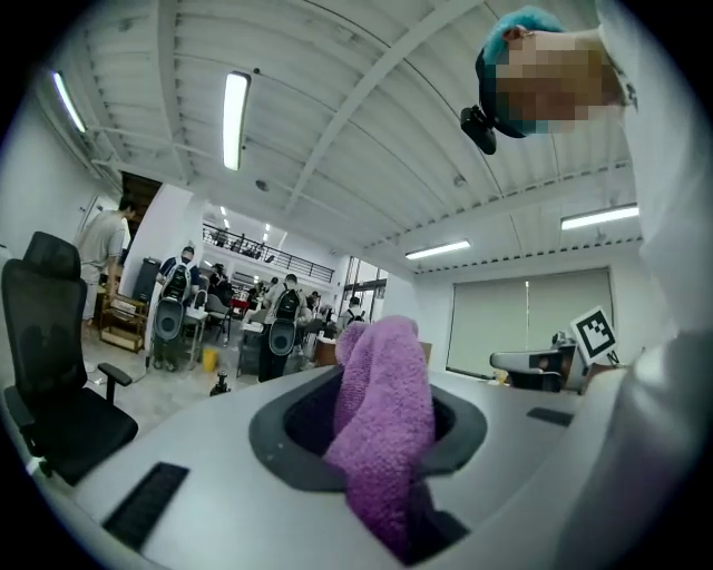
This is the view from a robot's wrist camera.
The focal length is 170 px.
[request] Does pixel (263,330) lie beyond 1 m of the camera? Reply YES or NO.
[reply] YES
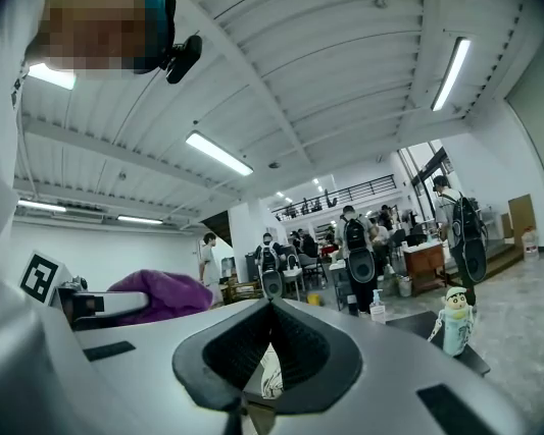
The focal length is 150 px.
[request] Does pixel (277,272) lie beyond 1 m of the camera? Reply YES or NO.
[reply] YES
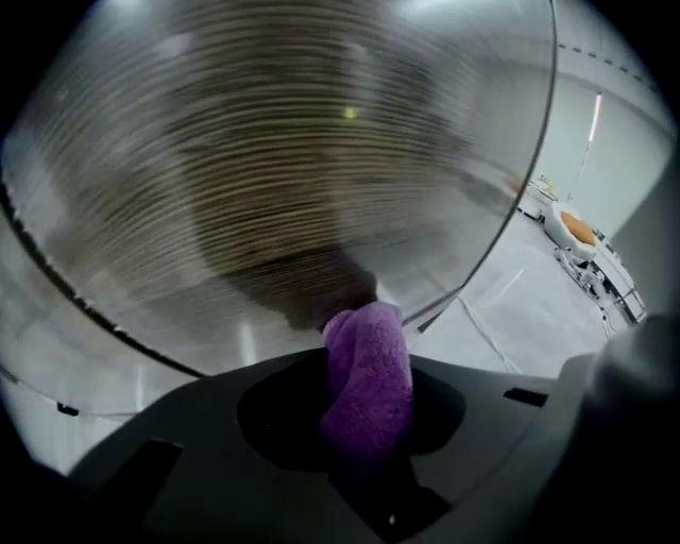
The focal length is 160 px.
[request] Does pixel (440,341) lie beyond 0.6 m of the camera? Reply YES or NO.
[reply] NO
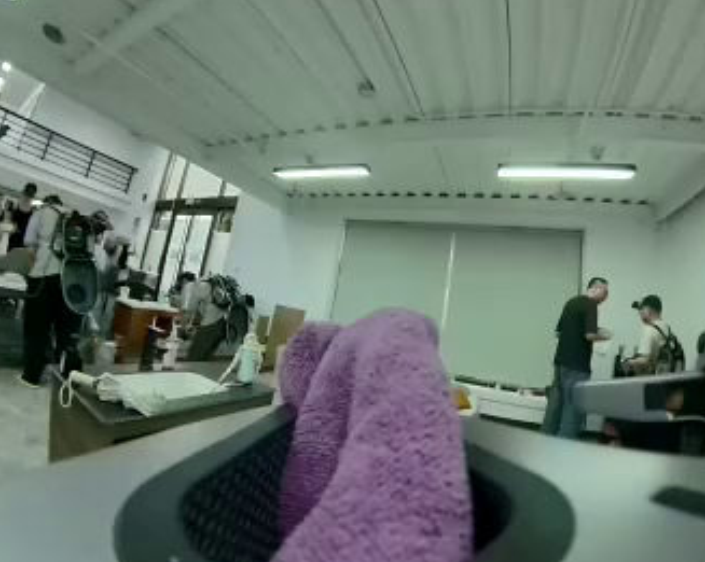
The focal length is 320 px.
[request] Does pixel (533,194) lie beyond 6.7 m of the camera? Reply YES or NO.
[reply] NO
